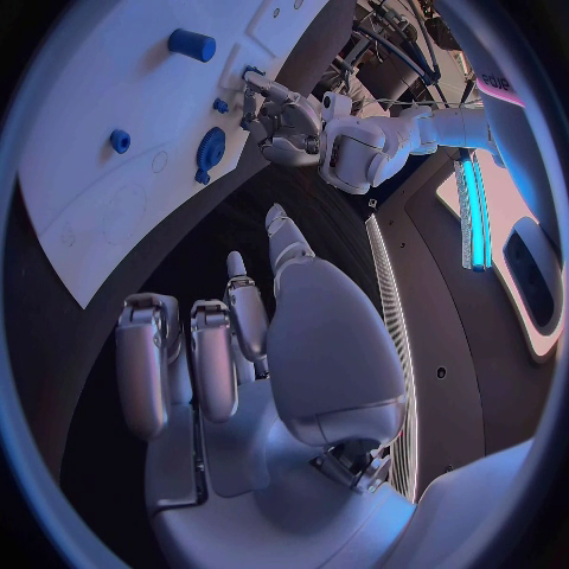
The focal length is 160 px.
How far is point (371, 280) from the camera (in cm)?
173.3
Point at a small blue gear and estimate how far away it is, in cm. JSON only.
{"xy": [212, 147], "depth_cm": 20.0}
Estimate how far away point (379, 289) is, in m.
1.78
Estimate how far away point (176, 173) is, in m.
0.18
